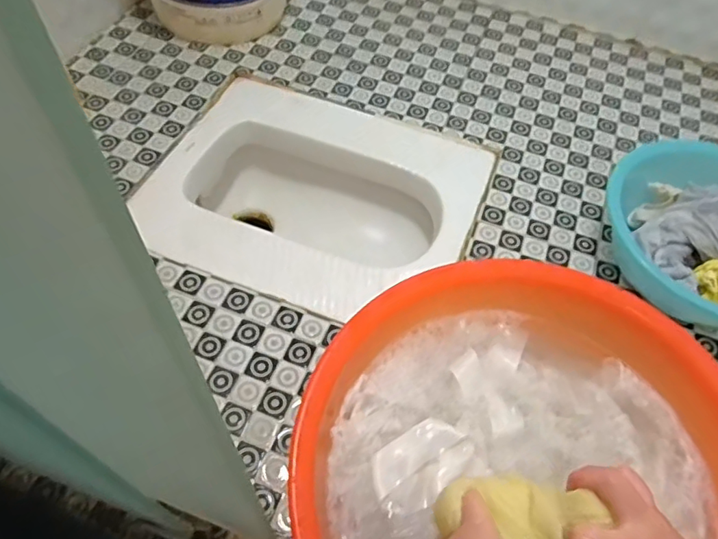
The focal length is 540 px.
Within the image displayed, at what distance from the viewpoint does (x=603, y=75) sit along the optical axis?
3.468ft

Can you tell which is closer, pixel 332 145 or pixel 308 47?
pixel 332 145

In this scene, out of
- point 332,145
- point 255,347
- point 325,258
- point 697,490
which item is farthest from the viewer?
point 332,145

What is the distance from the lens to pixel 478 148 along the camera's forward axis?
940 mm

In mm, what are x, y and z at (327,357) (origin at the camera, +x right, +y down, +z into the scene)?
(-32, 88, 534)

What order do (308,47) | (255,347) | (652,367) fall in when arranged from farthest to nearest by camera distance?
(308,47) > (255,347) > (652,367)

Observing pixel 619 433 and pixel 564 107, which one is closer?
pixel 619 433

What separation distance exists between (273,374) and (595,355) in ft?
1.321

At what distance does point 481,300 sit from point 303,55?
0.655 metres

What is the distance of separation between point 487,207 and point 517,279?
26.2cm

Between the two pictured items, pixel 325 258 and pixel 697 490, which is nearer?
pixel 697 490

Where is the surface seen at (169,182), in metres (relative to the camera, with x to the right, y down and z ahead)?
(-0.299, -0.136, 0.856)

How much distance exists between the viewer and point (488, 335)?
65.3cm

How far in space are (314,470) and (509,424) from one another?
9.01 inches

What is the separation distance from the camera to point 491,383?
2.009 ft

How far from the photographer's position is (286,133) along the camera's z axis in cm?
94.9

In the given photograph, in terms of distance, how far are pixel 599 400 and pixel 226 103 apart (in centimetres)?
76.5

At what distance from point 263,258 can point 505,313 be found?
358mm

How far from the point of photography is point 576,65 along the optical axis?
3.507 feet

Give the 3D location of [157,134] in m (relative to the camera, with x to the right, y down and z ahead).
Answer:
(-0.339, -0.227, 0.914)

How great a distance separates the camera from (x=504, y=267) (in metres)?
0.628

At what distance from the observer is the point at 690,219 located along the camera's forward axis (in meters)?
0.741

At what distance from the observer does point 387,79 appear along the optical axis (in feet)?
3.367
